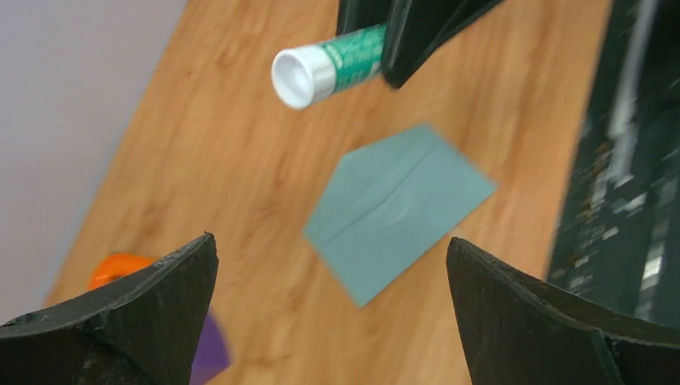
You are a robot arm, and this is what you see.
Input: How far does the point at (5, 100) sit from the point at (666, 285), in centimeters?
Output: 84.0
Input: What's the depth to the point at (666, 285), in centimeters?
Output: 39.6
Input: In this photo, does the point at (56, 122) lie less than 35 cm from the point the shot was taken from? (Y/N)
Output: N.
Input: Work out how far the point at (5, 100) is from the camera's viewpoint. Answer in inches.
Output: 21.5
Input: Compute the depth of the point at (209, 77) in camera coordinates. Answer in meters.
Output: 0.687
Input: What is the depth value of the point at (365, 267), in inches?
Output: 19.7
